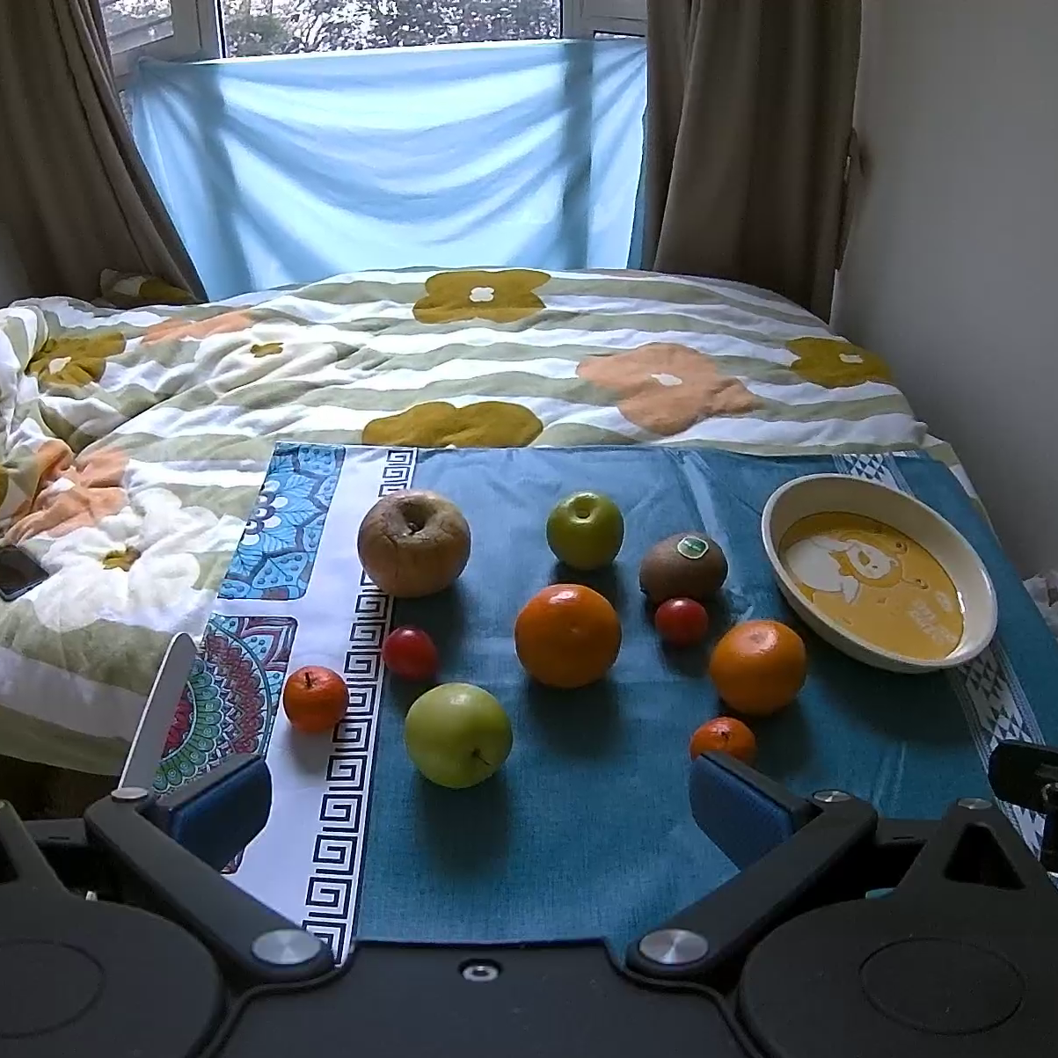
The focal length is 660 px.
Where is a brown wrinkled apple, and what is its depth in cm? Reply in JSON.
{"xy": [413, 555], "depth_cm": 40.4}
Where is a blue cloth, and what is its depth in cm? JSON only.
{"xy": [580, 836], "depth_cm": 32.8}
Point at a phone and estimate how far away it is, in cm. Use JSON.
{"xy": [10, 572], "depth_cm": 75.2}
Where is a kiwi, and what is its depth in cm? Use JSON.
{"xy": [683, 568], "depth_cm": 41.4}
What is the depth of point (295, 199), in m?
1.422
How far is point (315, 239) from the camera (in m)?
1.509
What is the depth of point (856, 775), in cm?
33.8
